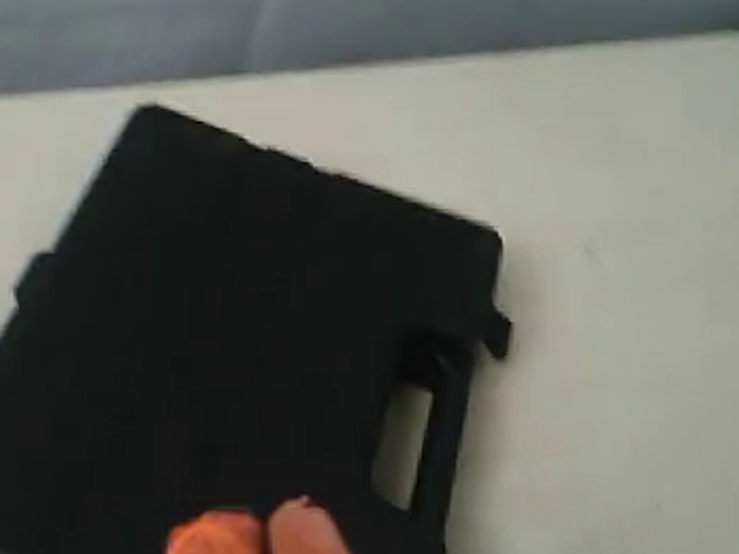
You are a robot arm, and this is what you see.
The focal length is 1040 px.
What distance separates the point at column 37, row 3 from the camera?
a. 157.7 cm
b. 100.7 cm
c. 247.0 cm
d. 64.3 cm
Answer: d
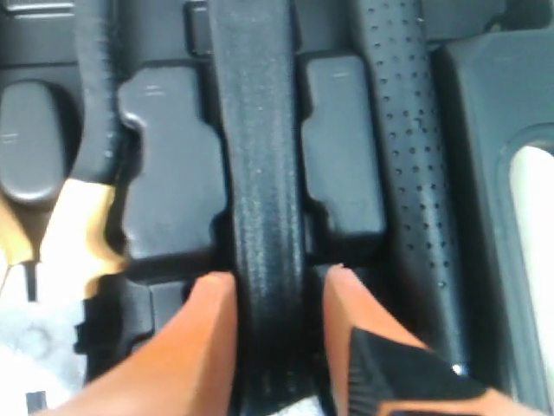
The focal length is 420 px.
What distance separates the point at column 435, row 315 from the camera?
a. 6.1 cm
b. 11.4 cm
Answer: b
